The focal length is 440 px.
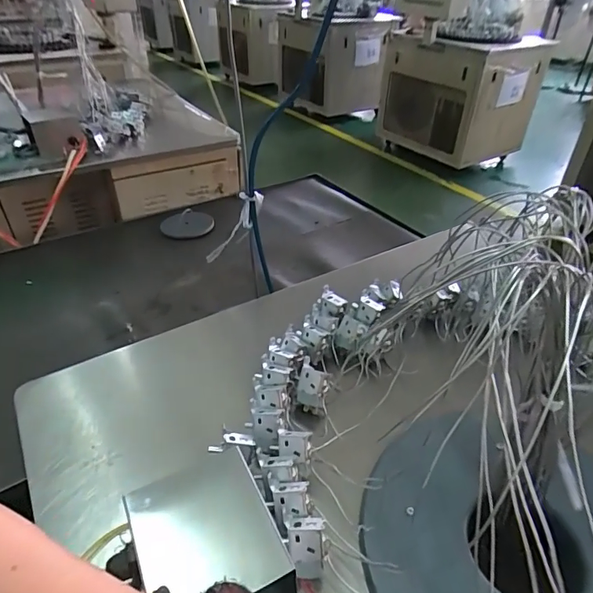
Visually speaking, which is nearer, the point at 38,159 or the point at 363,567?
the point at 363,567

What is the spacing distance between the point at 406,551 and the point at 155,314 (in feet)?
2.32

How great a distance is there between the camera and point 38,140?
44.85 inches

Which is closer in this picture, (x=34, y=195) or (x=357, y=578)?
(x=357, y=578)

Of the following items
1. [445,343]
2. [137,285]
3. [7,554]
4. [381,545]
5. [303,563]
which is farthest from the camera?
[137,285]

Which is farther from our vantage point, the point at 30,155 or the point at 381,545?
the point at 30,155

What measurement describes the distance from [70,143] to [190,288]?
20.12 inches

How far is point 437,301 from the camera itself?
0.69 meters

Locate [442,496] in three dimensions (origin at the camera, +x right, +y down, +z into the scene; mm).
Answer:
(153, 210, 467)

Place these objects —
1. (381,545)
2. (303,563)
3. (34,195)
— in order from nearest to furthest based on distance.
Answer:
(303,563)
(381,545)
(34,195)

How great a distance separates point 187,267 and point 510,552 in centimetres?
89.8

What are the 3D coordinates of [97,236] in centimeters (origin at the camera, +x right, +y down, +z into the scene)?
(-53.8, -16.2, 119.8)

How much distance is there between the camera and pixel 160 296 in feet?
3.47

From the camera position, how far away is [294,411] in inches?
22.81

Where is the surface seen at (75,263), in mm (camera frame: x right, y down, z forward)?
(-537, -81, 1078)

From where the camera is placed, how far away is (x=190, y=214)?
4.325 ft

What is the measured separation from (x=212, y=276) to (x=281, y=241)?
24.2cm

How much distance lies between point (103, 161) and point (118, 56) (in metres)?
1.36

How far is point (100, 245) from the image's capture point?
3.847 feet

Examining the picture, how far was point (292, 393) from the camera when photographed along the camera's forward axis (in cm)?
57.6

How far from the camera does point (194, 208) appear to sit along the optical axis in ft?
4.45

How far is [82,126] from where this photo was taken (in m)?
1.20

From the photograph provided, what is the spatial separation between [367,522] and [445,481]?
3.71 inches
